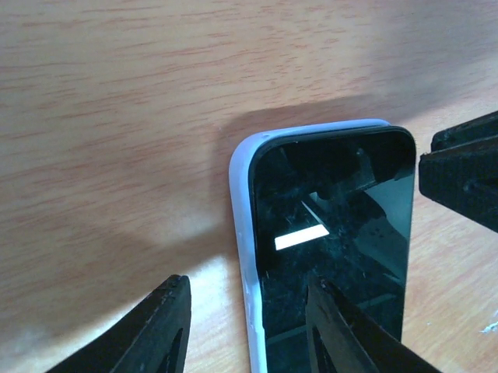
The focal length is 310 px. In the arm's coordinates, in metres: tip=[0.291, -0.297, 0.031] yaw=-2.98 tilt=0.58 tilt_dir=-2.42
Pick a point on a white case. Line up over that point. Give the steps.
White case: at (243, 155)
Going straight down, the gripper lands at: (222, 267)
Offset right in the image ≈ 0.004 m
Offset up in the image ≈ 0.042 m
Image right, in the arm's axes = (cos(yaw), sin(yaw)) = (cos(-2.98), sin(-2.98)) = (-0.987, -0.161)
Image up, in the arm's axes = (-sin(yaw), cos(yaw)) = (0.161, -0.987)
Move = offset right · image right + offset up · image up = 0.004 · (-0.987, -0.161) + 0.042 · (0.161, -0.987) = (0.003, -0.042) m
Goal = tip + move = (0.291, -0.297) + (0.003, -0.042) = (0.294, -0.339) m
Distance to move = √(0.003² + (-0.042)²) = 0.042 m
Lined up already (within 0.02 m)? 0.042 ≥ 0.02, so no
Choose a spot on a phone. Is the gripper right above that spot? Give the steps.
Phone: at (322, 192)
Going straight down, the gripper lands at: (222, 267)
Offset right in the image ≈ 0.032 m
Offset up in the image ≈ 0.028 m
Image right, in the arm's axes = (cos(yaw), sin(yaw)) = (cos(-2.98), sin(-2.98)) = (-0.987, -0.161)
Image up, in the arm's axes = (-sin(yaw), cos(yaw)) = (0.161, -0.987)
Move = offset right · image right + offset up · image up = 0.032 · (-0.987, -0.161) + 0.028 · (0.161, -0.987) = (-0.027, -0.033) m
Goal = tip + move = (0.291, -0.297) + (-0.027, -0.033) = (0.264, -0.330) m
Distance to move = √((-0.027)² + (-0.033)²) = 0.043 m
Lined up (within 0.02 m)? 0.043 ≥ 0.02, so no
